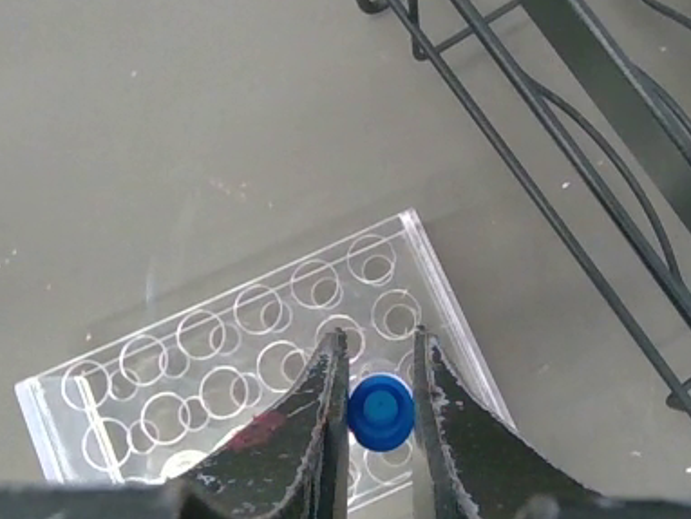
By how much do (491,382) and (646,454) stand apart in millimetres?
57

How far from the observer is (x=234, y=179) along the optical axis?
26.0cm

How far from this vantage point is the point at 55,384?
0.838 ft

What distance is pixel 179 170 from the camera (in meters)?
0.26

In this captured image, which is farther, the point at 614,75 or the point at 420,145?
the point at 420,145

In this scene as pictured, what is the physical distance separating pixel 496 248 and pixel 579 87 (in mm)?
66

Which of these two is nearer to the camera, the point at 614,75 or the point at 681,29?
the point at 614,75

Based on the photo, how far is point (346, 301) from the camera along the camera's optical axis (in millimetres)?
248

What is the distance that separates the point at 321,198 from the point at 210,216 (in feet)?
0.13

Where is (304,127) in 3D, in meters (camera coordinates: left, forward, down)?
(0.015, 0.261, -0.048)

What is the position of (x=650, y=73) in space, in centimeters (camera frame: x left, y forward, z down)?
(-11.0, 24.7, -6.8)

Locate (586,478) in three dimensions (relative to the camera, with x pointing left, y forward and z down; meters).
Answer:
(-0.080, 0.230, 0.073)

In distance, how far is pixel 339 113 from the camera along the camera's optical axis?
0.26 metres

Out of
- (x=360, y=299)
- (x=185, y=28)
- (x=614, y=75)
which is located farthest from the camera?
(x=185, y=28)

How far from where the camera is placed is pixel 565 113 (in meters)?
0.25

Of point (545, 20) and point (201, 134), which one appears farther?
point (201, 134)

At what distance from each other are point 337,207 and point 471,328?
64mm

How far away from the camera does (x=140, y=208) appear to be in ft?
0.86

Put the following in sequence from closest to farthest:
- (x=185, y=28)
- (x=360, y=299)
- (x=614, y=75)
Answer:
(x=614, y=75) → (x=360, y=299) → (x=185, y=28)

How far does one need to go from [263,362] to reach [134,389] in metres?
0.04

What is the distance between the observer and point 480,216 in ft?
0.81

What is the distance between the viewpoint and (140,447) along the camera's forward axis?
24.5cm
